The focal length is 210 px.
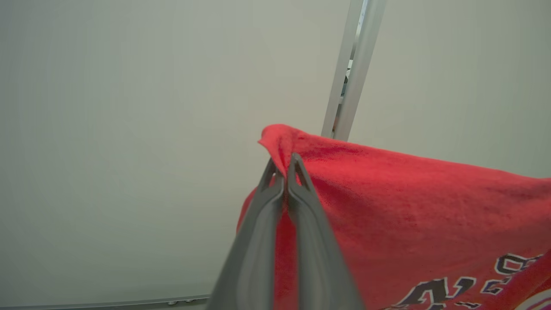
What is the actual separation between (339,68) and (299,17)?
0.462ft

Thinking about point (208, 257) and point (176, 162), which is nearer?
point (176, 162)

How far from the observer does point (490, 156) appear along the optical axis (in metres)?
0.653

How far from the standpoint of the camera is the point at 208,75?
438mm

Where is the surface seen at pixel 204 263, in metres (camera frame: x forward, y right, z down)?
(0.619, -0.211, 0.344)

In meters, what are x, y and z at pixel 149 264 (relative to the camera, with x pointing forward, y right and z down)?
(0.587, -0.360, 0.333)

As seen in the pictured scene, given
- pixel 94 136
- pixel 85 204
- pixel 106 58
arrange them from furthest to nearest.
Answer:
pixel 85 204, pixel 94 136, pixel 106 58

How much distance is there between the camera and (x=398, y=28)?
467 mm

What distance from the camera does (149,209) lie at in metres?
0.524

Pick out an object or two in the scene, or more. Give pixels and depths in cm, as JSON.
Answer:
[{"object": "garment", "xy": [409, 207], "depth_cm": 14.9}]

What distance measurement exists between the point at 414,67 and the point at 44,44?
30.96 inches

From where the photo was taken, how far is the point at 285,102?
487mm

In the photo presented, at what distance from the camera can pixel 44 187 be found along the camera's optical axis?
458mm

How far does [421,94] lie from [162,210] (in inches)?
28.87

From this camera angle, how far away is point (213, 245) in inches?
23.66

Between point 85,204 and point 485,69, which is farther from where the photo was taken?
point 485,69

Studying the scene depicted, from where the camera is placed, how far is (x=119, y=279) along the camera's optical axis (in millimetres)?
588

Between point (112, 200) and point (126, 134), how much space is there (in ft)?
0.593
